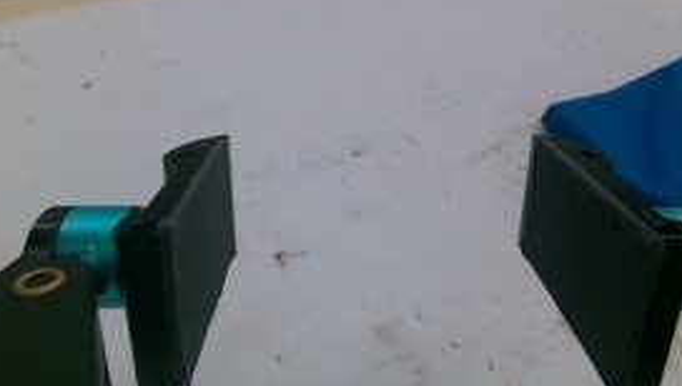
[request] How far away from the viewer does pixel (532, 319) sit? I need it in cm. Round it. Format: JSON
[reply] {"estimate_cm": 21}
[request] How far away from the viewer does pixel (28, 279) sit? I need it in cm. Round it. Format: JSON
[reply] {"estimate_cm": 7}
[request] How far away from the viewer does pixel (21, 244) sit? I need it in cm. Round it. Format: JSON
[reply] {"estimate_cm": 21}
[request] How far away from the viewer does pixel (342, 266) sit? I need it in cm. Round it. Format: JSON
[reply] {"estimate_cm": 22}
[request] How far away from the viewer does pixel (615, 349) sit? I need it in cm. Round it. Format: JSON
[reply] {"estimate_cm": 8}
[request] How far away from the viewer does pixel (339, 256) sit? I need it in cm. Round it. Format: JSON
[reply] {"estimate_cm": 22}
